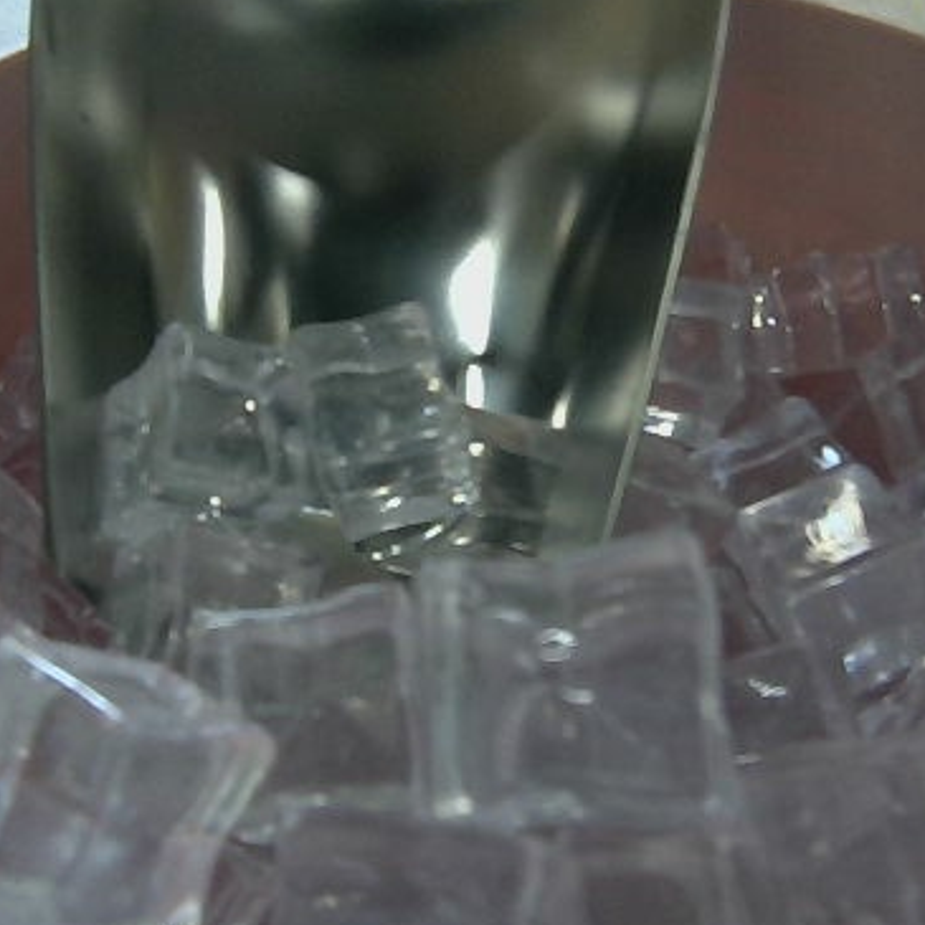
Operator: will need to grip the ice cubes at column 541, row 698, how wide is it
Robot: about 3.3 cm
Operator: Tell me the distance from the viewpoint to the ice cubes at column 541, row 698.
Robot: about 12.5 cm
